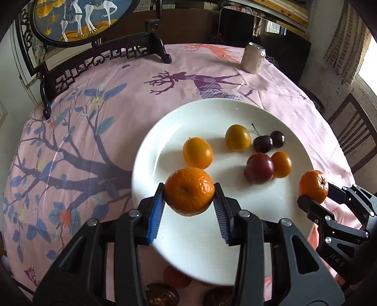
lens-to-plum seen at (259,167) distance: 15 centimetres
more distant of the white plate seen at (174,112) / the mandarin seen at (189,190): the white plate
depth of pixel (248,49): 32 centimetres
distant one of pixel (143,171), pixel (284,117): pixel (284,117)
true distance the white plate seen at (174,112) to the mandarin seen at (189,190): 13 centimetres
viewer distance to pixel (254,181): 16 centimetres
depth at pixel (112,214): 15 centimetres
